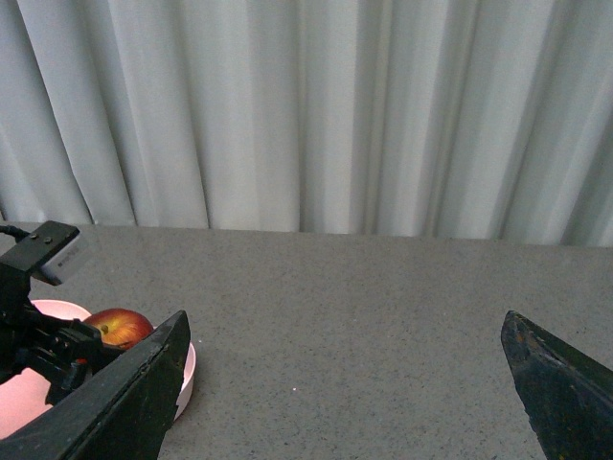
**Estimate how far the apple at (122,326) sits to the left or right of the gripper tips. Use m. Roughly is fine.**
left 0.18 m

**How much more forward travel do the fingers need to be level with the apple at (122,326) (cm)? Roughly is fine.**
approximately 19 cm

